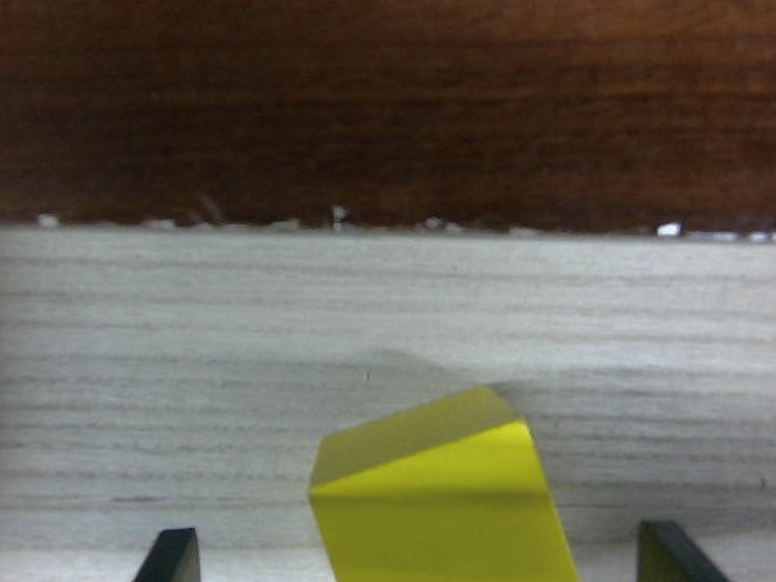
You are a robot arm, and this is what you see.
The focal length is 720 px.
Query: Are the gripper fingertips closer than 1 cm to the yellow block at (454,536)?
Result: no
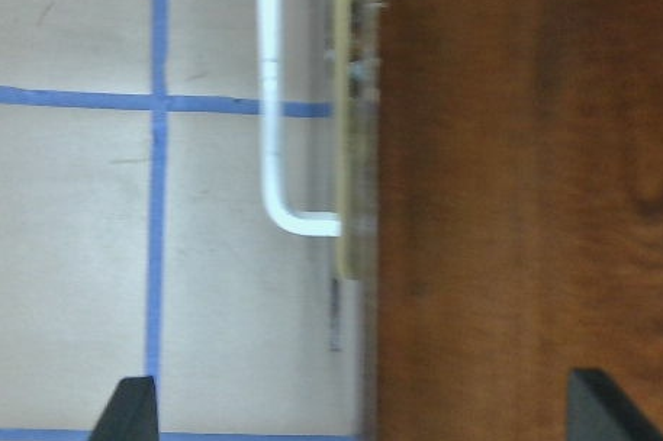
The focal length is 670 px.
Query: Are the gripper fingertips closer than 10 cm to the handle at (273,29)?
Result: no
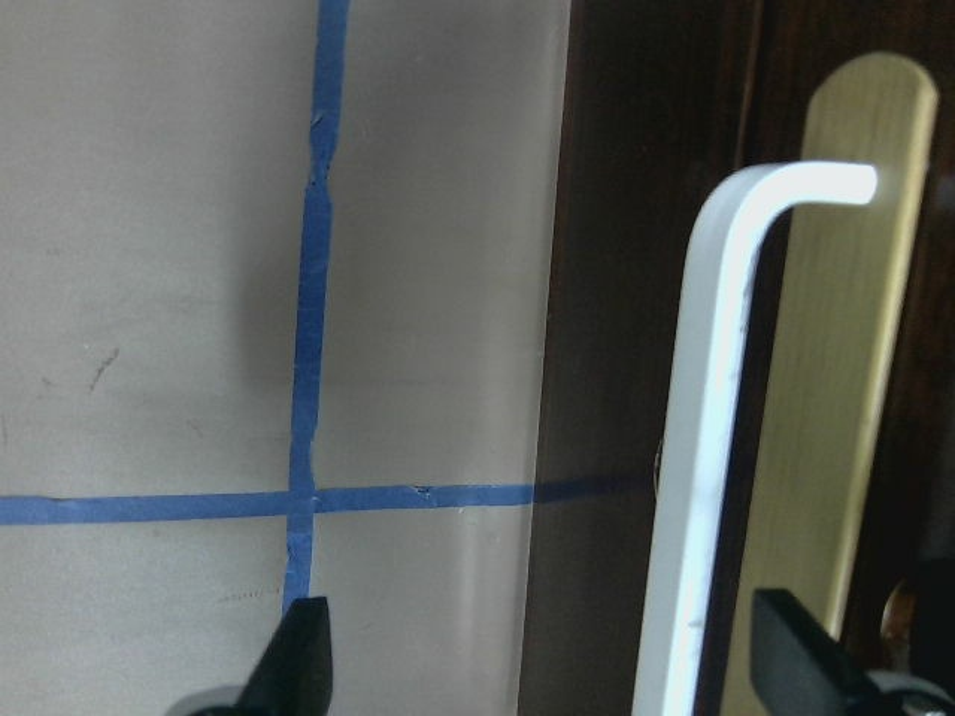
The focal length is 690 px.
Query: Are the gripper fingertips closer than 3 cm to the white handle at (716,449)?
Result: no
